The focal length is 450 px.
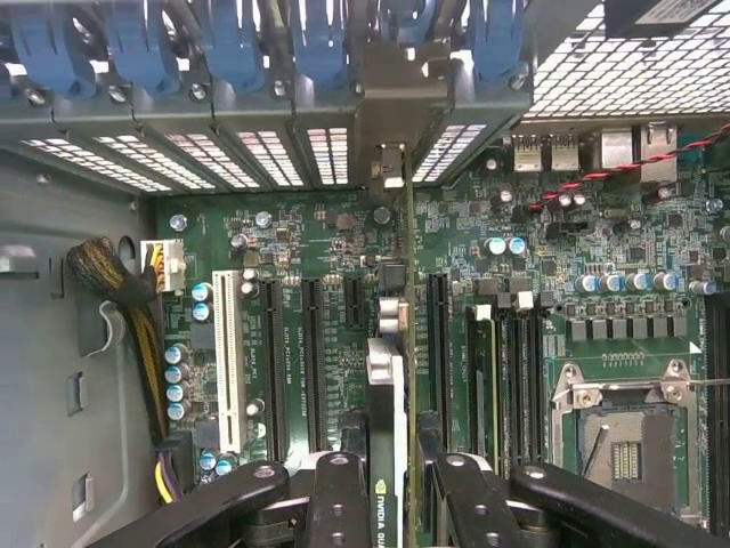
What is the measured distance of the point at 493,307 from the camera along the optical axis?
0.210m

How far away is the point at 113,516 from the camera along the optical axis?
0.601ft

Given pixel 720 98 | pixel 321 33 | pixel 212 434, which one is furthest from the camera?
pixel 212 434

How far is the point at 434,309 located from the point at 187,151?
132 millimetres

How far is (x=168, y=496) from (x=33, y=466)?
60 millimetres

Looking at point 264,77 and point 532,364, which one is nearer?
point 264,77

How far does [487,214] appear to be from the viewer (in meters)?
0.224

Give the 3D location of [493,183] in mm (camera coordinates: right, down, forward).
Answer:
(64, -48, 223)

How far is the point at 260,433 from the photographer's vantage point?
222mm

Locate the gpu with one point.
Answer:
[388,389]

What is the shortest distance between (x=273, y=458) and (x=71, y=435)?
0.301 feet

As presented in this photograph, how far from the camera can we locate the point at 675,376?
0.227 m

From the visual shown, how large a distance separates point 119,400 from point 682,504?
278 mm

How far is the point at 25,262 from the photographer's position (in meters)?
0.139

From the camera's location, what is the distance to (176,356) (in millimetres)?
215

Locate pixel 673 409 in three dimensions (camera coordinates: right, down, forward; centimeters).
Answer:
(15.8, 6.6, 22.6)

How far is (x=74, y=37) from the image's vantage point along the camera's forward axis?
0.331 ft

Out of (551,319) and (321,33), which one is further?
(551,319)
